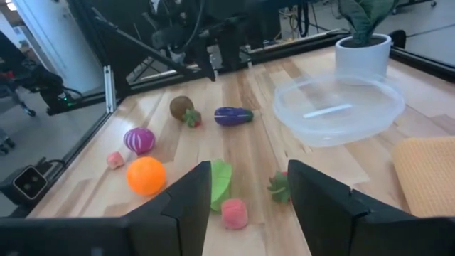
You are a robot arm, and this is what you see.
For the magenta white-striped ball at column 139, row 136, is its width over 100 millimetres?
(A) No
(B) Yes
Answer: (A) No
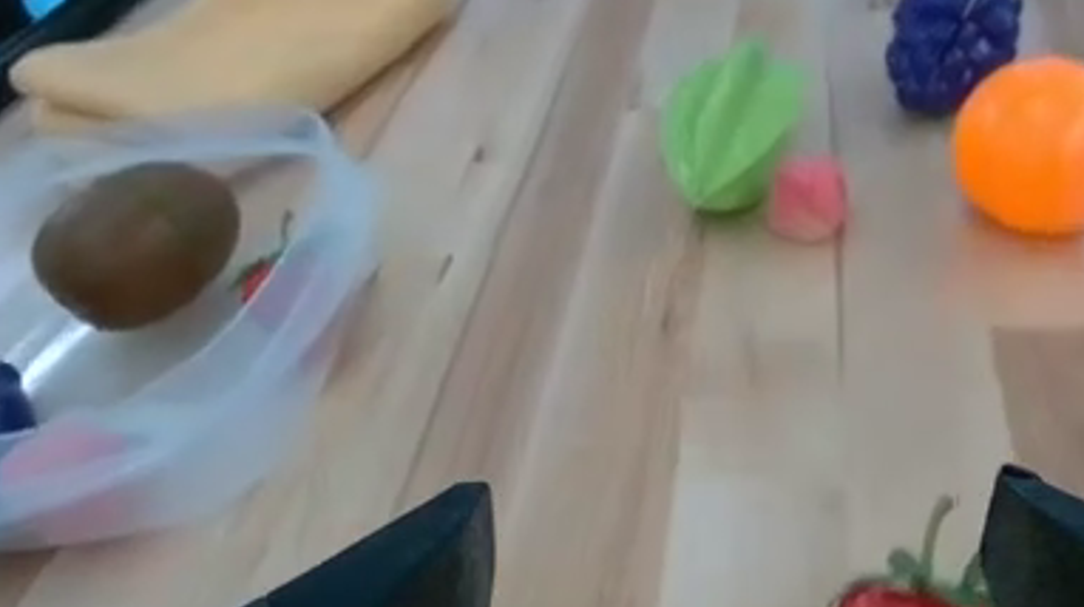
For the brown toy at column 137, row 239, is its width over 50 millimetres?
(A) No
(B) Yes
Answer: (B) Yes
